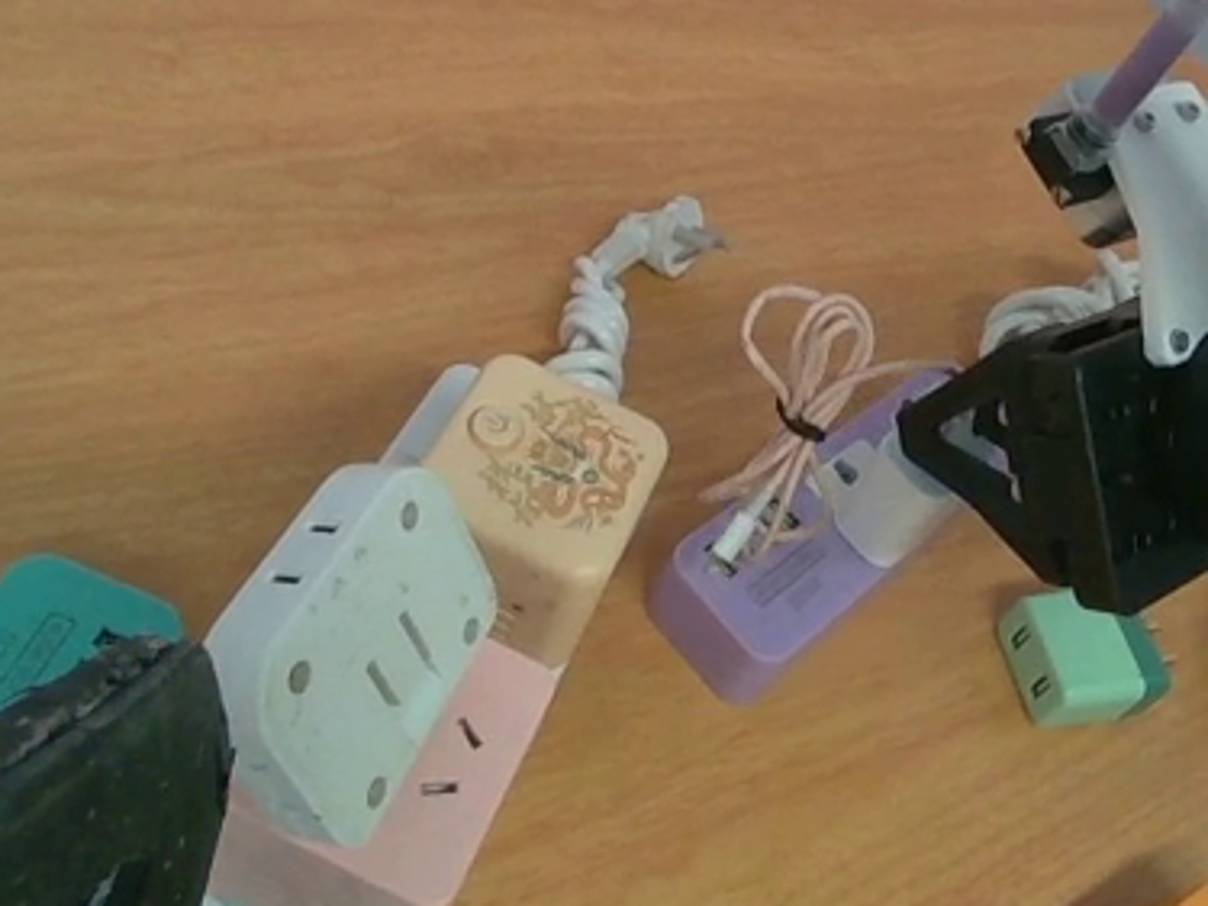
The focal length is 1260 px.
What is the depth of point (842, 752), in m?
0.398
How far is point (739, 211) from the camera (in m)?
0.556
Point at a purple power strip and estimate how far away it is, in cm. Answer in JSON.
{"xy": [742, 623], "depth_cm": 38.3}
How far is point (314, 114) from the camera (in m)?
0.511
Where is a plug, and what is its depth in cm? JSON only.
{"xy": [343, 649], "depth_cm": 23.6}
